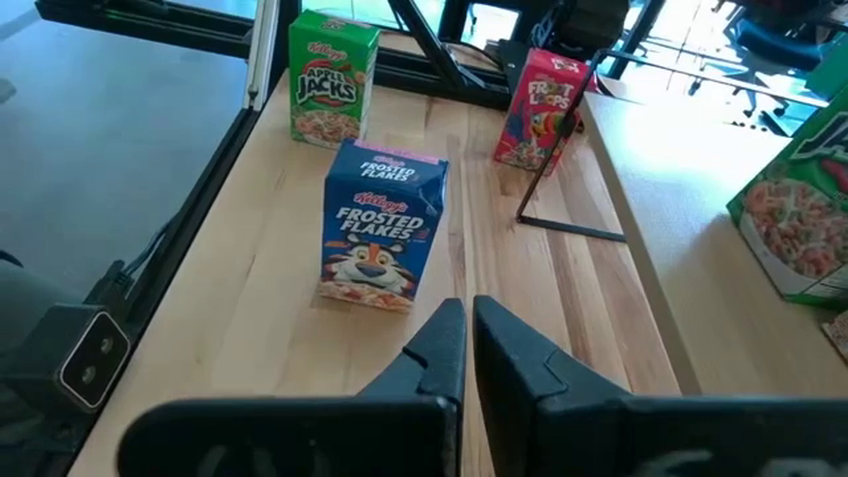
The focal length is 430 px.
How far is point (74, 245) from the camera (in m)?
1.137
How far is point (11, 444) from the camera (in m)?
0.229
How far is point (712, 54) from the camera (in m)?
3.271
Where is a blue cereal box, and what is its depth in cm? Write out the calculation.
Location: (384, 184)
Opposite edges: (324, 214), (433, 237)
Apparent size = √((433 − 324)² + (237 − 214)²) = 111 px
Physical size ≈ 7.1 cm
Distance from the camera = focal length × physical size / apparent size = 430 × 7.1 / 111 = 27.5 cm
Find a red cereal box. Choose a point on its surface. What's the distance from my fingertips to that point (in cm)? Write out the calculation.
Where the fingertips would meet: at (474, 313), depth ≈ 10.9 cm
Red cereal box: at (551, 73), depth ≈ 42.5 cm
Ahead = object depth − fingertip depth = 42.5 − 10.9 = 31.6 cm
Right of the fingertips ≈ 10.8 cm
Down from the fingertips ≈ -18.3 cm
Distance = √(ahead² + right² + down²) = √(31.6² + 10.8² + (-18.3)²) = 38.1 cm
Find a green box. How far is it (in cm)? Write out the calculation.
Location: (334, 41)
Opposite edges: (290, 74), (371, 87)
Apparent size = √((371 − 290)² + (87 − 74)²) = 82 px
Physical size ≈ 7.7 cm
Distance from the camera = focal length × physical size / apparent size = 430 × 7.7 / 82 = 40.4 cm
